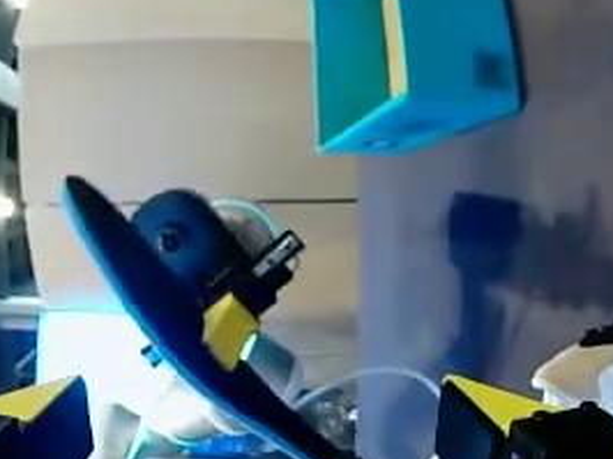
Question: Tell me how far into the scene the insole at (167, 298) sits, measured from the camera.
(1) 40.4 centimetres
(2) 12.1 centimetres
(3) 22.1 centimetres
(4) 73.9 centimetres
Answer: (3)

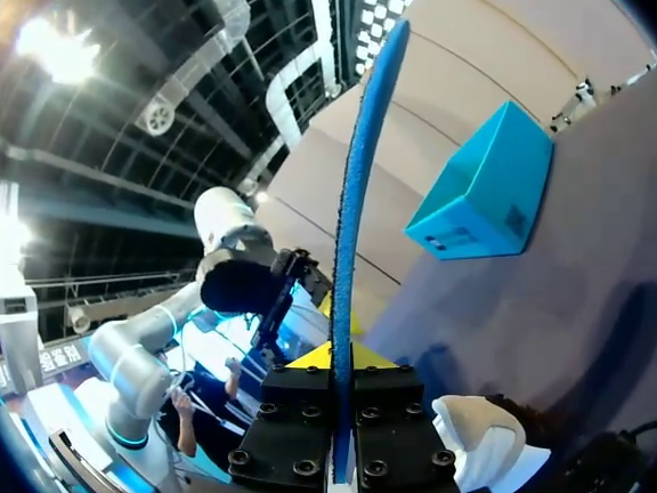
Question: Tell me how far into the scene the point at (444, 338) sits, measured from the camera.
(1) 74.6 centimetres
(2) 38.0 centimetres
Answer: (2)

